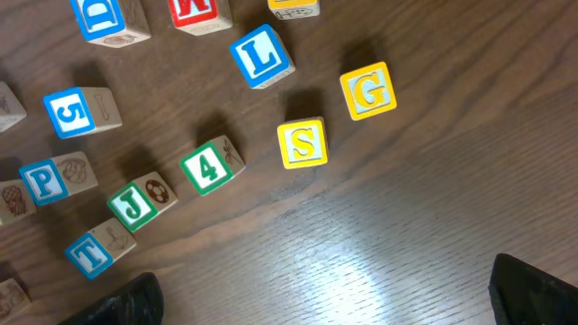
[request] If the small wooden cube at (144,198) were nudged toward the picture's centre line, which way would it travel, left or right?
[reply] right
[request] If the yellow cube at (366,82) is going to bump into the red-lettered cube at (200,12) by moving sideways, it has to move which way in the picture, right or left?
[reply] left
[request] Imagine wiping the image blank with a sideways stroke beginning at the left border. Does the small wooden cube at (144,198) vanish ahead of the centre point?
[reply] yes
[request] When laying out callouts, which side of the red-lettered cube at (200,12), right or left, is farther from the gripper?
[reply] left
